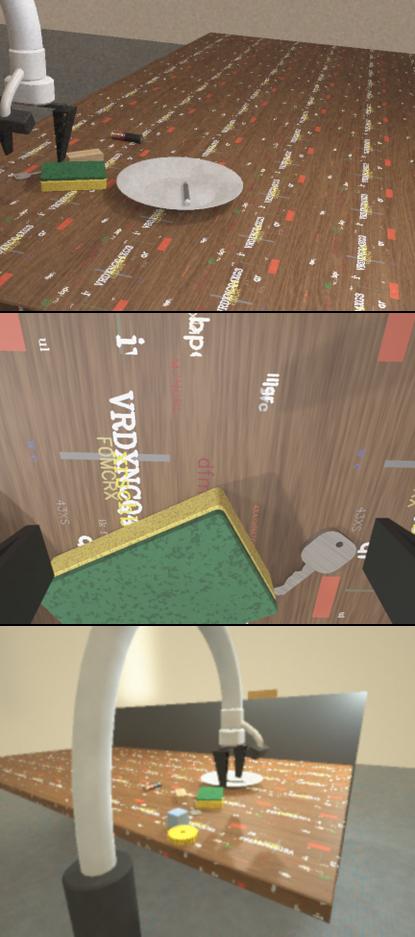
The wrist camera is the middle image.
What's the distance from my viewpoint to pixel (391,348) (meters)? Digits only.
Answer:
0.127
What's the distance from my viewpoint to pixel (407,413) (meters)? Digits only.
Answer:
0.139
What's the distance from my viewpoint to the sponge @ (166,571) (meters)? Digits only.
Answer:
0.146
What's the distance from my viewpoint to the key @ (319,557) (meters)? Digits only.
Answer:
0.171
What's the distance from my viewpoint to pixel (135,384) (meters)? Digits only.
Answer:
0.134
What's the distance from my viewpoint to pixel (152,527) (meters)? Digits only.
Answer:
0.149
